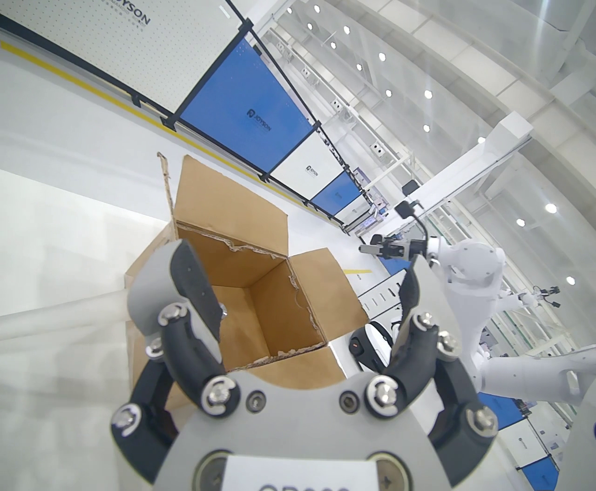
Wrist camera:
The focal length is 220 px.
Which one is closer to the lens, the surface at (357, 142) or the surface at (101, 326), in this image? the surface at (101, 326)
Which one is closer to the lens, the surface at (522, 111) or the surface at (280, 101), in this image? the surface at (280, 101)
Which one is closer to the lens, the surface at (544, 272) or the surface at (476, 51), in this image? the surface at (476, 51)
